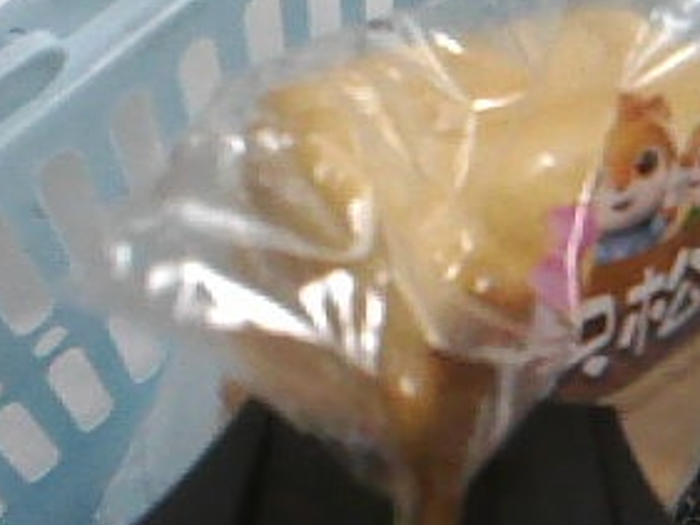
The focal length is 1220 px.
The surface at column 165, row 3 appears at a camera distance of 243 millimeters.
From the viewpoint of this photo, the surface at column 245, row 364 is 108 millimeters away.
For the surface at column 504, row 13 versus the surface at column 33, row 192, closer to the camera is the surface at column 504, row 13.
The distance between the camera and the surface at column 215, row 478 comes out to 100 millimeters.
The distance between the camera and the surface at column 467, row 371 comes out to 103 millimeters.
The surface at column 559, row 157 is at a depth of 114 millimeters.
